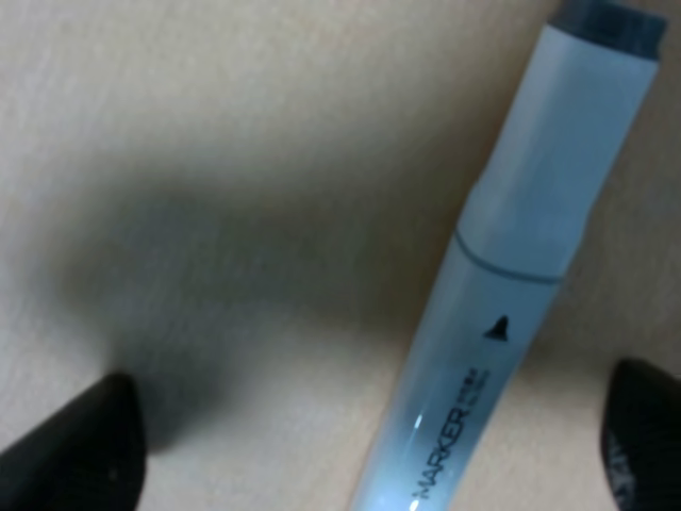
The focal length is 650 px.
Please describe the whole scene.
A pale marker with a dark end lies diagonally on a plain beige surface, running out of view at the bottom. Two dark, blurry gripper tips show at the lower left and lower right, and a soft shadow falls across the surface to the left of the marker.
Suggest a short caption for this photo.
Pale marker between dark gripper tips
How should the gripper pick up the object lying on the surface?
Close gently across the barrel, lined up with its slant, so it doesn't roll or slip.
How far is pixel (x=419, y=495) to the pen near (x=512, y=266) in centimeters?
4.7
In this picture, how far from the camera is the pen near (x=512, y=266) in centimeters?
9.4
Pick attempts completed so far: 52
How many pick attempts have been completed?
52 pick attempts
